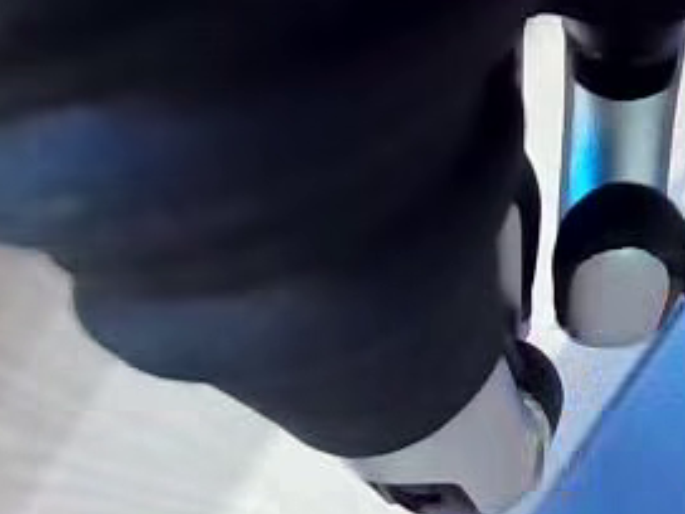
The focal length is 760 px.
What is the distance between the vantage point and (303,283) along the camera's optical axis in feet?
0.215

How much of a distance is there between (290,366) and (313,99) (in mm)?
29

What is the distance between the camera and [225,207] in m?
0.056

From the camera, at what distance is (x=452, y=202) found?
6.8cm

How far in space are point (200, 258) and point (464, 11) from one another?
0.027 m

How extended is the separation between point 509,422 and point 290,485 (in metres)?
0.353

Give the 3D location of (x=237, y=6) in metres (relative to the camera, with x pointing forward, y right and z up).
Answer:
(0.049, -0.005, 0.014)

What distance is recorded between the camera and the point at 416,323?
0.075 meters

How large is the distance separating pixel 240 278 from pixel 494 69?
27mm

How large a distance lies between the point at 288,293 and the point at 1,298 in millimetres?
416

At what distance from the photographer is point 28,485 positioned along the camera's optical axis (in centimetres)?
44.0

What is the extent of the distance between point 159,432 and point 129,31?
1.359ft

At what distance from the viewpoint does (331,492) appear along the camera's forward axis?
0.428m

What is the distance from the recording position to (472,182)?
0.070 metres

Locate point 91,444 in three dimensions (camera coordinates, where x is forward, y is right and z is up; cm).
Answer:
(43.8, -13.5, -10.4)

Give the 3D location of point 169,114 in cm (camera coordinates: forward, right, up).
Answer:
(5.2, -1.0, 0.8)

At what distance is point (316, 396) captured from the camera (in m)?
0.080

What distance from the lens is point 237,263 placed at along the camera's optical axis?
6.2 cm
